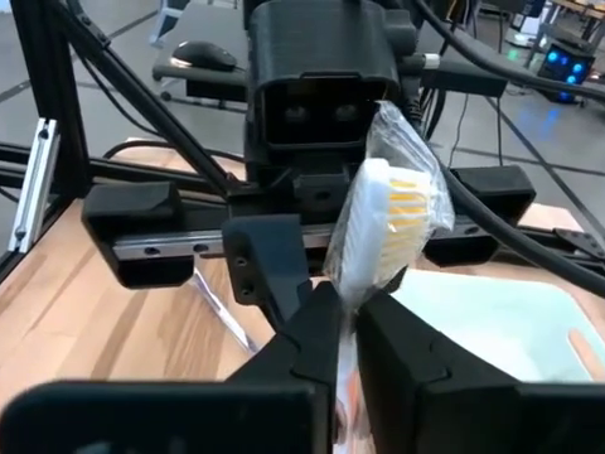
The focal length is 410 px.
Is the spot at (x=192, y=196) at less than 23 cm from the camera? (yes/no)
No.
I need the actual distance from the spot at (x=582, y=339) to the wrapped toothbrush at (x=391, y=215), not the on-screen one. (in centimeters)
39.8 cm.
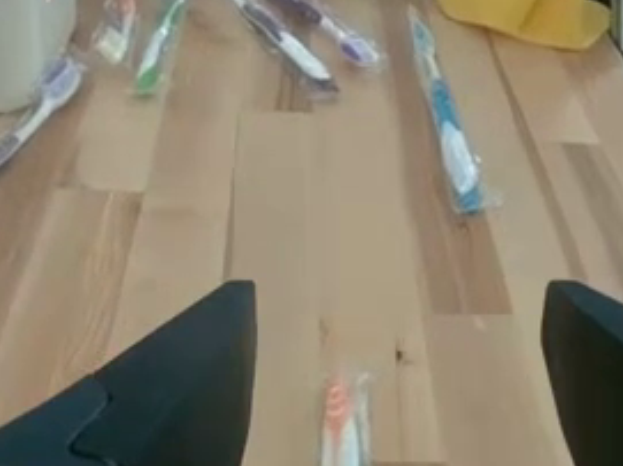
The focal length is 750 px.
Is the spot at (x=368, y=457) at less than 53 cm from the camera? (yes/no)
Yes.
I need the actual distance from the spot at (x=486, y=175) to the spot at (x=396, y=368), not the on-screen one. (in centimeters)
14.8 cm.
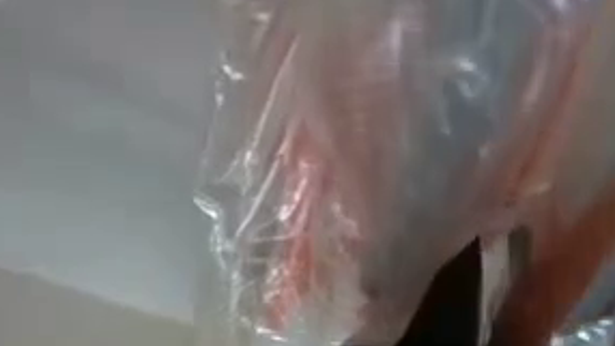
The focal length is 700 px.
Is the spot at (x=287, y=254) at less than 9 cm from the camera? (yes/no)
No.
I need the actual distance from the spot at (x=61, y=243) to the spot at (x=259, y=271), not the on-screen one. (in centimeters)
3.9 cm.
